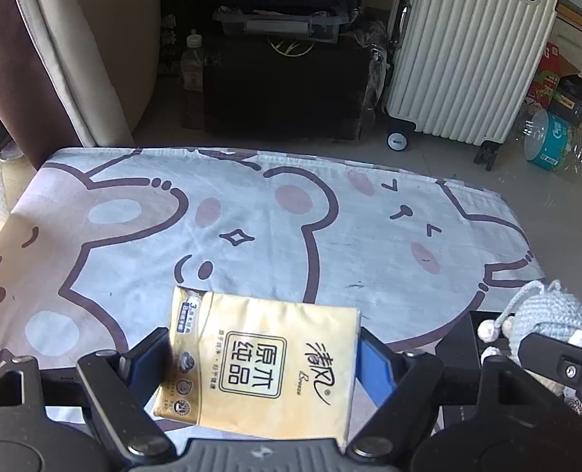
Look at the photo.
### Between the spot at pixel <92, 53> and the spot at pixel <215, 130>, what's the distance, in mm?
about 417 mm

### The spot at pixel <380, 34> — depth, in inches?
about 31.8 in

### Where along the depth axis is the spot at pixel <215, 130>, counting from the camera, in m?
about 0.790 m

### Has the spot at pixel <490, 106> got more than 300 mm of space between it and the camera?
yep

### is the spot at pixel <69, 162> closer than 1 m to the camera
yep

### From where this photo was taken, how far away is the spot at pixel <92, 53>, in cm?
about 38.1 cm

